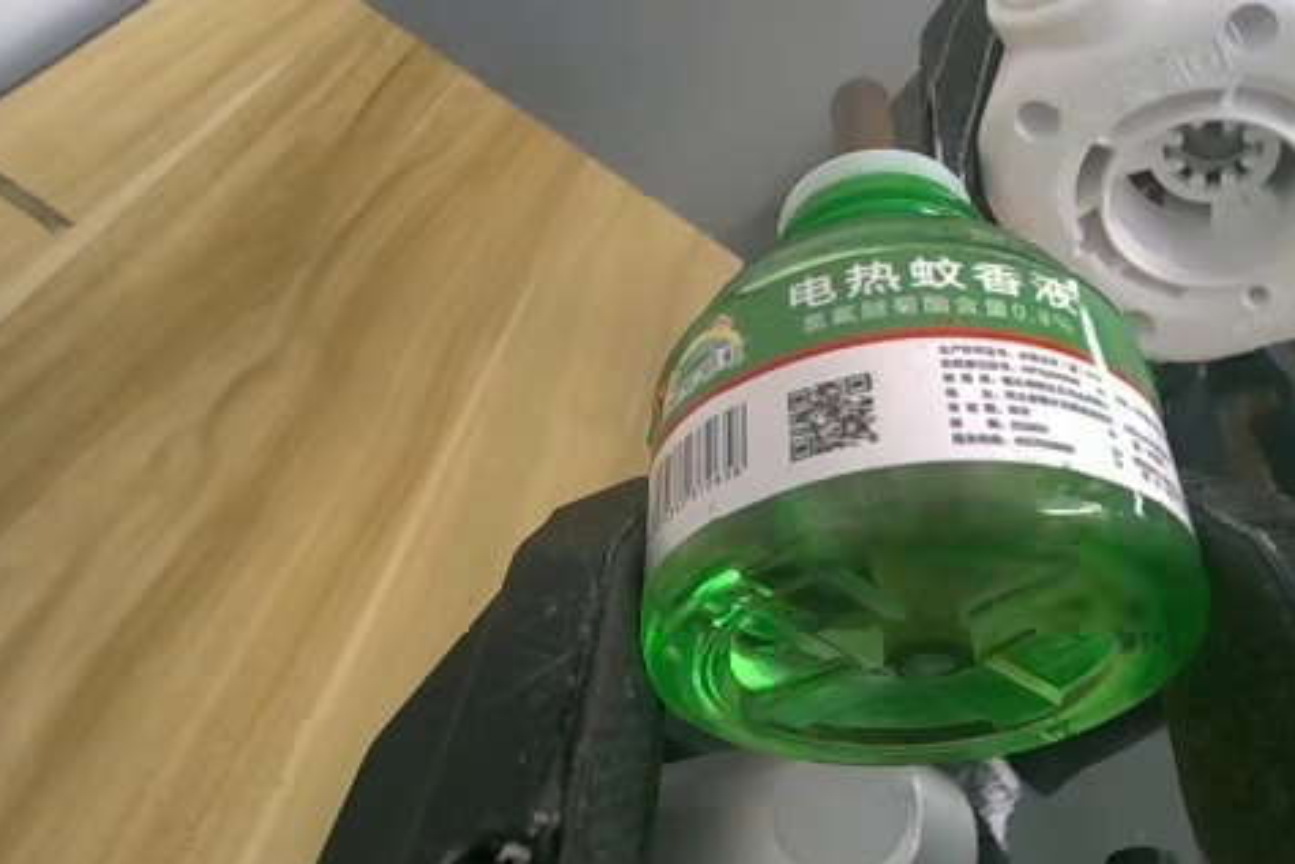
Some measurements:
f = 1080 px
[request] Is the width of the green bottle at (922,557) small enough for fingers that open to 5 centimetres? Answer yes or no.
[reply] Yes.
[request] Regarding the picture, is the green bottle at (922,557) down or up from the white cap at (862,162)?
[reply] Down.
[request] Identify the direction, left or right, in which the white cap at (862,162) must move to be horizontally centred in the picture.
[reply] Left.
